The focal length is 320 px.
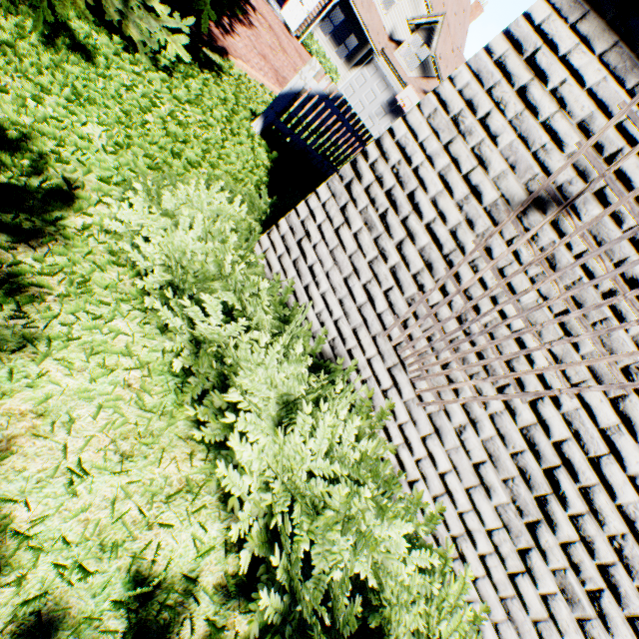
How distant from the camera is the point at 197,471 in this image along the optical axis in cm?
197

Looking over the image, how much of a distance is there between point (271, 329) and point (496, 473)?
1.71 metres

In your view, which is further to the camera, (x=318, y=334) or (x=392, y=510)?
(x=318, y=334)

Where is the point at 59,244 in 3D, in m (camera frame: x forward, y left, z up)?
(2.44, 1.99, 0.58)

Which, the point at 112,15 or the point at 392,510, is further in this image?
the point at 112,15

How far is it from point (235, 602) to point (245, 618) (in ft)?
0.37

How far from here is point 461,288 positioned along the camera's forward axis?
2.05m

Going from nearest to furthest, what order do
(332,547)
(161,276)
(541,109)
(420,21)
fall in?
(332,547)
(541,109)
(161,276)
(420,21)

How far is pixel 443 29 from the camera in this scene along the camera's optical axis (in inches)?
732

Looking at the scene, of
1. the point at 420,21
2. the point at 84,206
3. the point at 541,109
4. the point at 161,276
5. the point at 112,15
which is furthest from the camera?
the point at 420,21

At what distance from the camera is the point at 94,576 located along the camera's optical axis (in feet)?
5.48

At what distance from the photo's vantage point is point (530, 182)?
189 centimetres

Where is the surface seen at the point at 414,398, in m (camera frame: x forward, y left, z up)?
(2.23, -0.66, -0.55)

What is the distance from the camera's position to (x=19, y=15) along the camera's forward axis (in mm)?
3488

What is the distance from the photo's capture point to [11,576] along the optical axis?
154 centimetres

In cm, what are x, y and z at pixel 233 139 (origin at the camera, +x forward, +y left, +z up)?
(475, 128, 268)

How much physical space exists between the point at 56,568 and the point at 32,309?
5.01 feet

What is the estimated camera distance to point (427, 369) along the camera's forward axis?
86.0 inches

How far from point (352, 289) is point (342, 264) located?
218 mm

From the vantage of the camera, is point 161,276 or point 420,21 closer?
point 161,276

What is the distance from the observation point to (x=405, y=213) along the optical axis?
7.41 ft

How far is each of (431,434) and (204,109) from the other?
5054 mm

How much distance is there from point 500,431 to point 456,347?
1.85 feet
